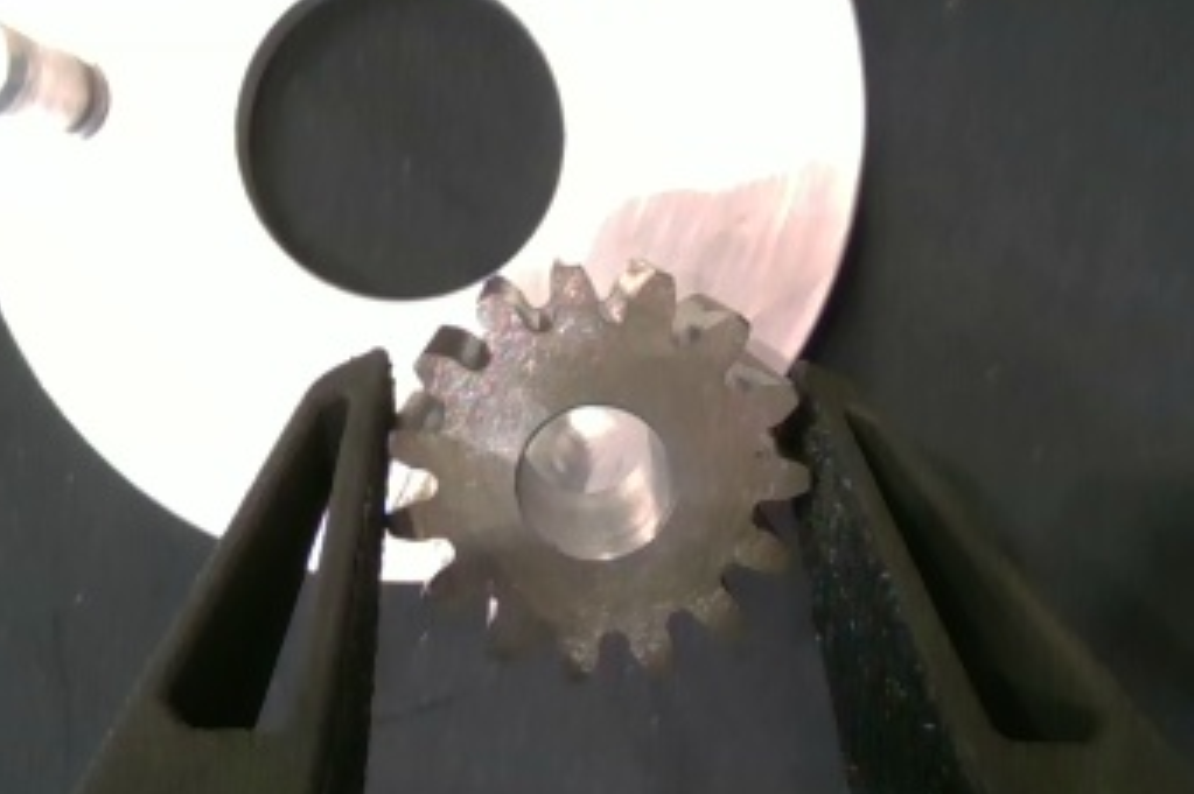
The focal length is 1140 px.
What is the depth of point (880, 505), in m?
0.096
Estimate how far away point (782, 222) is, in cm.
16.8
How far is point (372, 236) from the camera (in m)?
0.179
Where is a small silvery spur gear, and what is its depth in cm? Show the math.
Position in the image: (589, 417)
Edges: (414, 466), (803, 466)
Apparent size = 803 - 414 = 389 px
Actual size ≈ 3.8 cm
Distance from the camera = focal length * actual size / apparent size = 1140 * 3.8 / 389 = 11.1 cm
